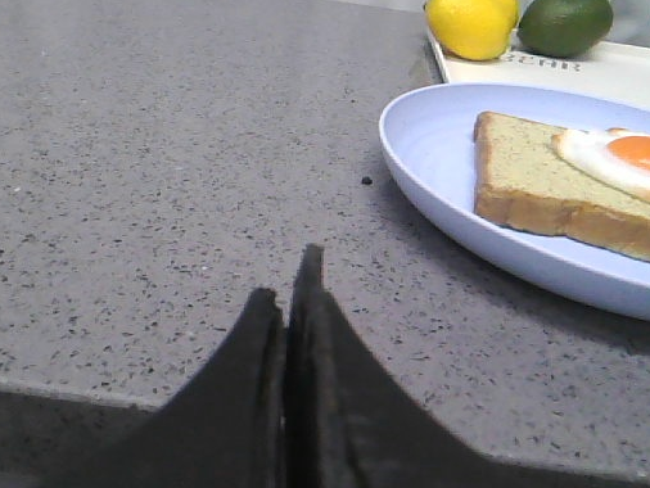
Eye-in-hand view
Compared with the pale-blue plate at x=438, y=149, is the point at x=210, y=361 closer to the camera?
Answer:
Yes
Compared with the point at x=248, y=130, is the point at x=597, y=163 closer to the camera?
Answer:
Yes
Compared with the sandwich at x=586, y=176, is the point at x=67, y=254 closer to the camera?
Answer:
Yes
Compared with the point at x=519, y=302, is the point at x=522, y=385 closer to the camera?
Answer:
Yes
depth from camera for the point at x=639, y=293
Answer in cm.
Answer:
23 cm
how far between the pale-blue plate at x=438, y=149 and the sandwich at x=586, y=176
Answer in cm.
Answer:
8 cm
